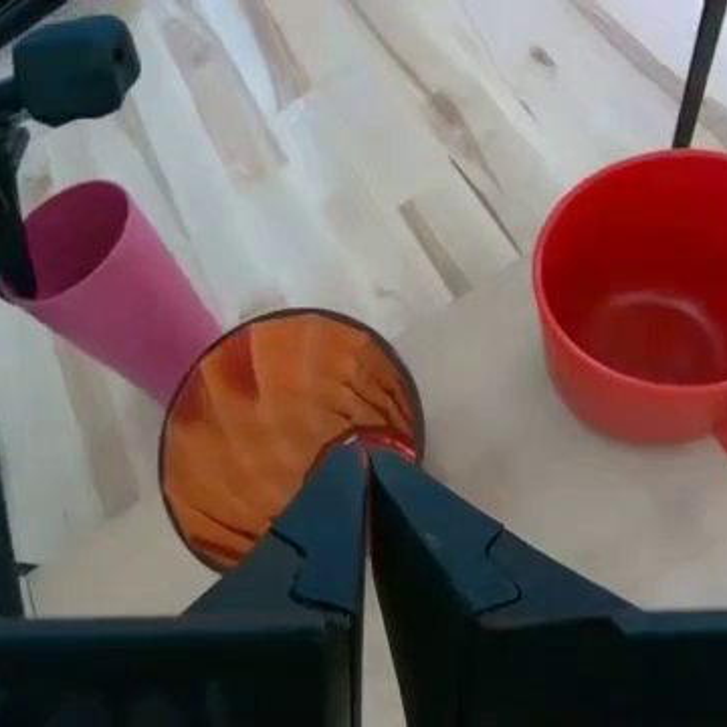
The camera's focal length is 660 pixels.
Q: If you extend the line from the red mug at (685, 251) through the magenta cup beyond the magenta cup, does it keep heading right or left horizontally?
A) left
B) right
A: A
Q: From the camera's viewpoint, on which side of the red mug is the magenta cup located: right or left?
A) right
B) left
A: B
